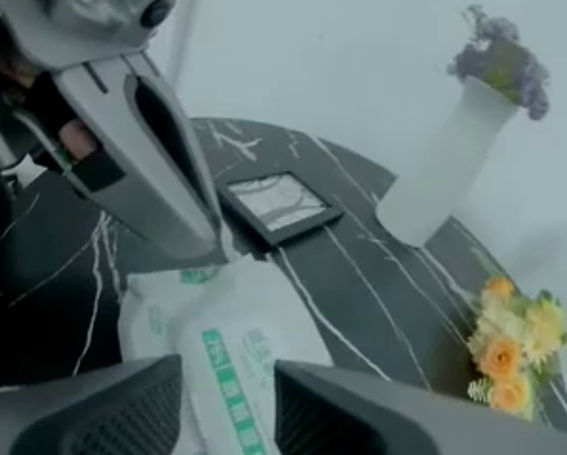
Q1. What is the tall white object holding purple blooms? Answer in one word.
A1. Vase

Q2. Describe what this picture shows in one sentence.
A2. Gripper jaws reach toward a white and green packet on a dark round table that also holds a small black-framed item, a white vase and some flowers, with another grey mechanical device at the upper left.

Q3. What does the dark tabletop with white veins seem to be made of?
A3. Marble or marble-look stone

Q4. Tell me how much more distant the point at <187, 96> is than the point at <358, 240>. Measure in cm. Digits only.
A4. 27.9

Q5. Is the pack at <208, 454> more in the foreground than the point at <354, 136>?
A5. Yes.

